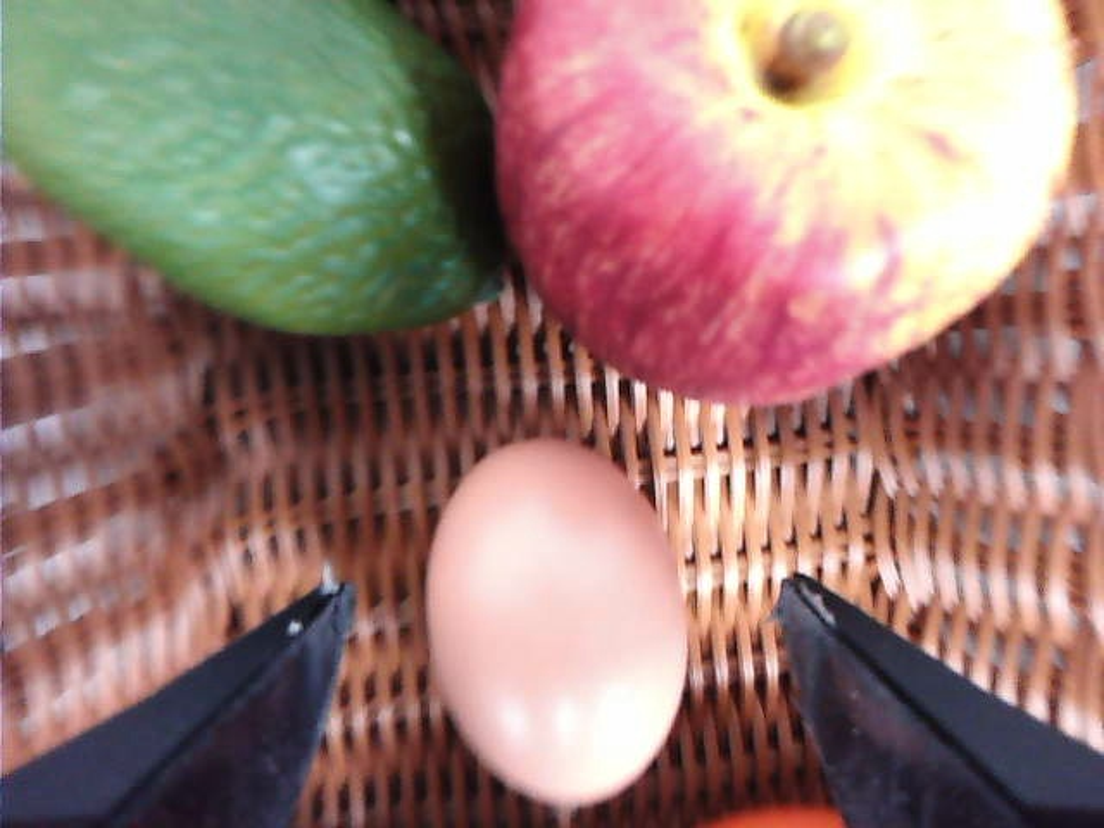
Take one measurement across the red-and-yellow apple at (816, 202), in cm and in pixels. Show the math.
True size ≈ 6.3 cm
Endpoints: (502, 202), (1051, 202)
Apparent size = 1051 - 502 = 549 px
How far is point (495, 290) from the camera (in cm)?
12.7
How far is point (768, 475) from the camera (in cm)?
15.5
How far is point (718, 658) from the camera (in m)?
0.160
